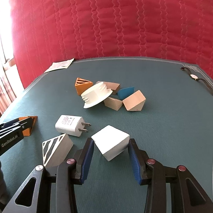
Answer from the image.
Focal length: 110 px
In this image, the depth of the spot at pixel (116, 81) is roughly 286 millimetres.
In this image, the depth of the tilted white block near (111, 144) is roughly 105 millimetres.
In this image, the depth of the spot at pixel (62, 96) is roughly 267 millimetres.
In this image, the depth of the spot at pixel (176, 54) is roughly 377 millimetres.
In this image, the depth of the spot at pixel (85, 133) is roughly 173 millimetres.
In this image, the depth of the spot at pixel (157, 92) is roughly 230 millimetres.
